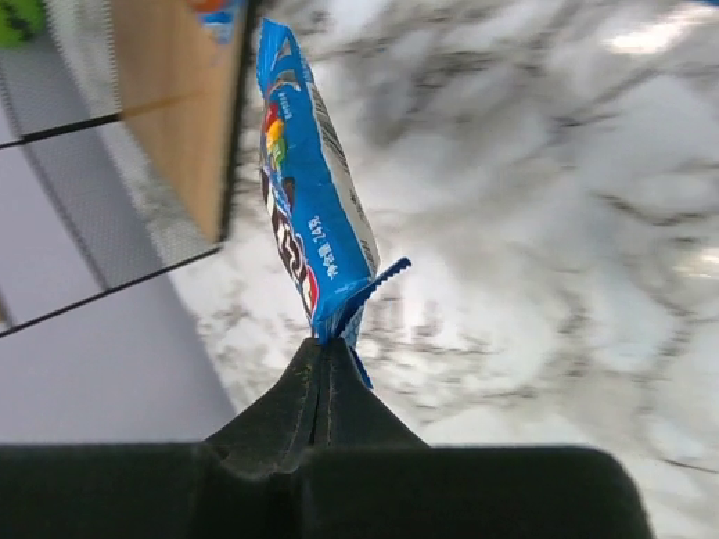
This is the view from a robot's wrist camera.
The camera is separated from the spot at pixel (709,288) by 6 inches.
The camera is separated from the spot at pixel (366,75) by 9 inches.
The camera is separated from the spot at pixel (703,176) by 6 inches.
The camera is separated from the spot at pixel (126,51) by 15 inches.
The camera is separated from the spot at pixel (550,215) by 7 inches.
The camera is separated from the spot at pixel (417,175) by 9 inches.
